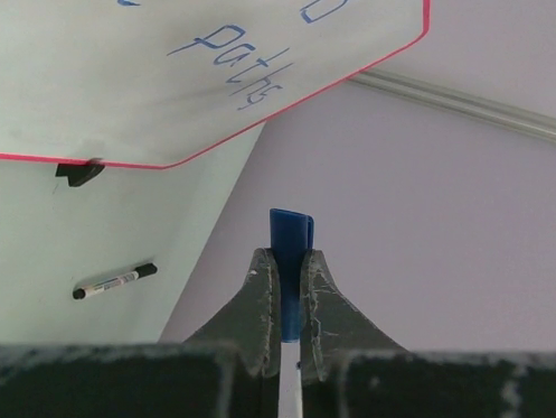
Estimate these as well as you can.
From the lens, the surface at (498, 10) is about 25.8 in away.
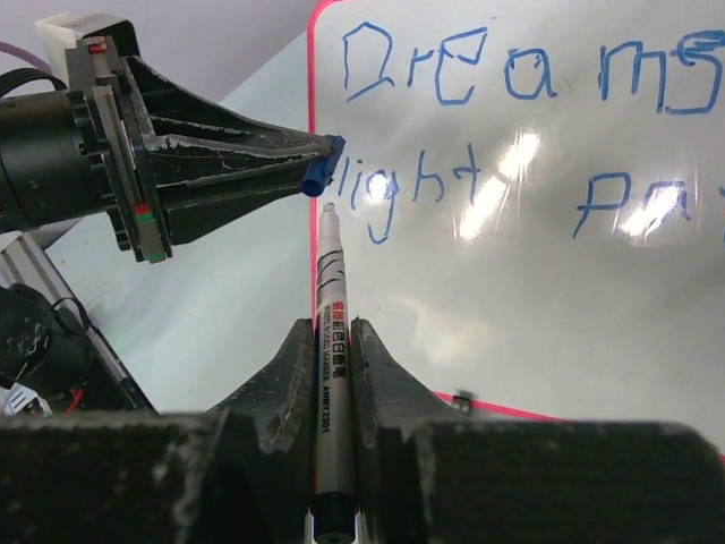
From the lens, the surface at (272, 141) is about 8.7 in away.
